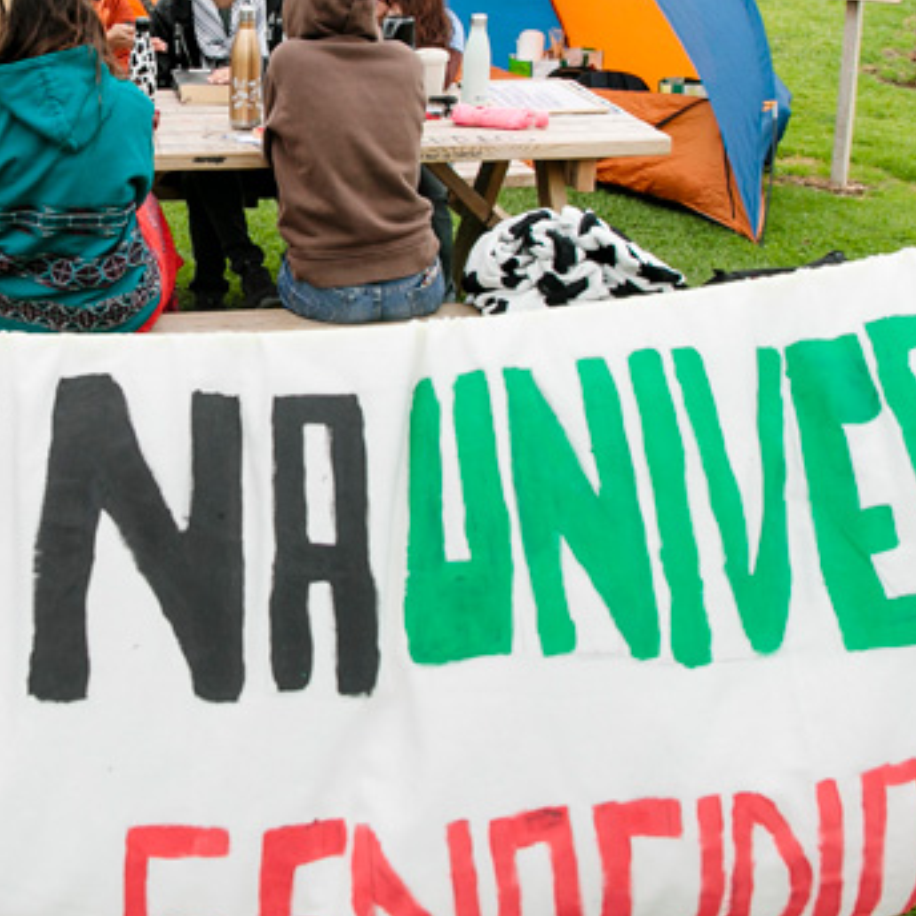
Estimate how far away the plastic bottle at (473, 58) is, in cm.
601.6
